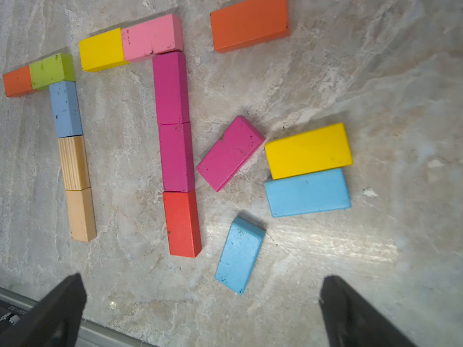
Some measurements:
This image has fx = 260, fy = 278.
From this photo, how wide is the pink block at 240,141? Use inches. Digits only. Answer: 1.1
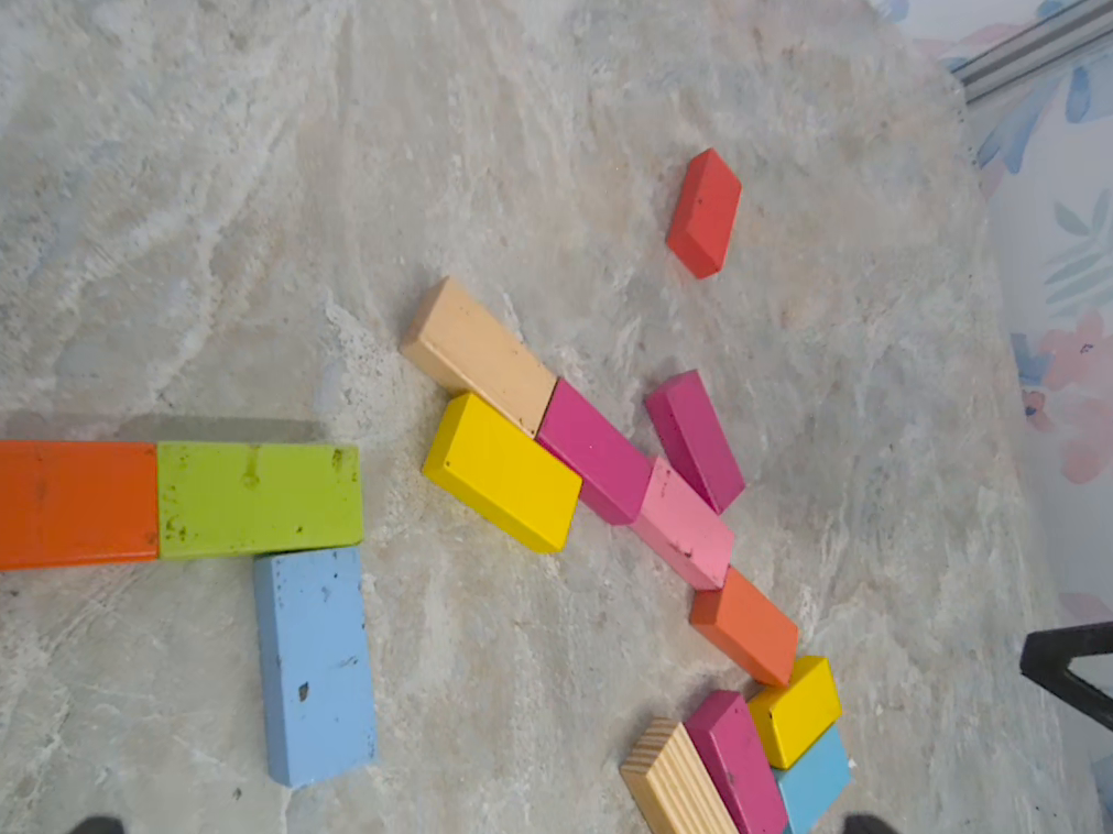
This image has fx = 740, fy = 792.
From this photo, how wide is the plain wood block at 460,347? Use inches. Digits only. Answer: 1.2
